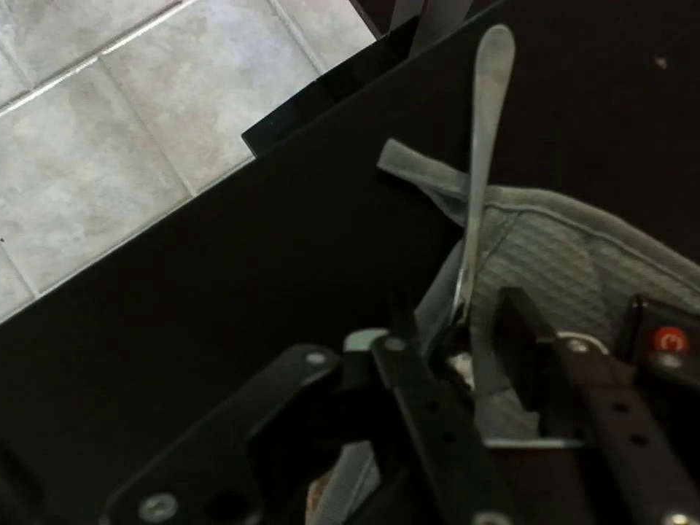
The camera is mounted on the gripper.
The silver utensil at column 483, row 128 has a depth from the camera of 183 millimetres.
The grey mat at column 542, row 240 has a depth from the camera of 172 millimetres.
The spot at column 84, row 394 has a depth from the camera of 174 millimetres.
The spot at column 699, row 371 has a depth from the camera of 115 millimetres.
The spot at column 260, row 270 has a depth from the camera of 181 millimetres.
The spot at column 408, row 229 has a depth from the camera of 184 millimetres.
